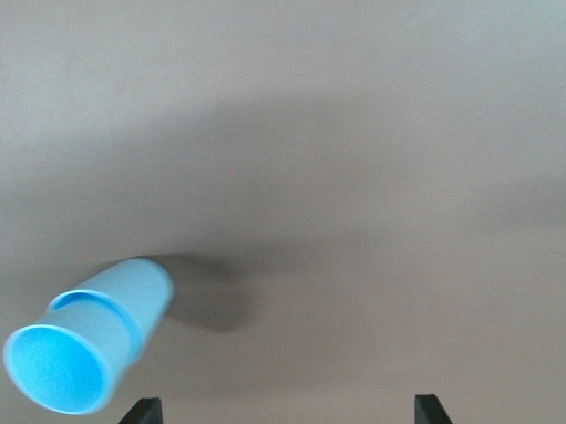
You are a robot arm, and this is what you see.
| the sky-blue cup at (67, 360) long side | 14.4cm |
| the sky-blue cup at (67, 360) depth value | 29.3cm |
